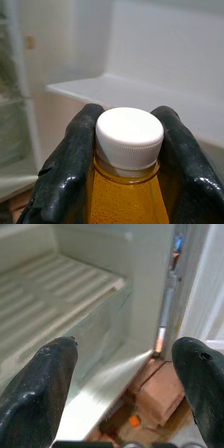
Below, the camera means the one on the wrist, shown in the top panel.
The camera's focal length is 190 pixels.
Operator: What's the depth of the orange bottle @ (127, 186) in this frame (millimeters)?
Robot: 74 mm from the camera.
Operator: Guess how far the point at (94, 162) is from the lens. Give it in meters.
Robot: Estimated at 0.076 m.
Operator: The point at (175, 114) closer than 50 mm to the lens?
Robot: no
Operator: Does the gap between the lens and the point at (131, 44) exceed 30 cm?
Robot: no
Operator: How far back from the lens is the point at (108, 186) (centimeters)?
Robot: Roughly 7.4 cm.
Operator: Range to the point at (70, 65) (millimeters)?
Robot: The depth is 261 mm.
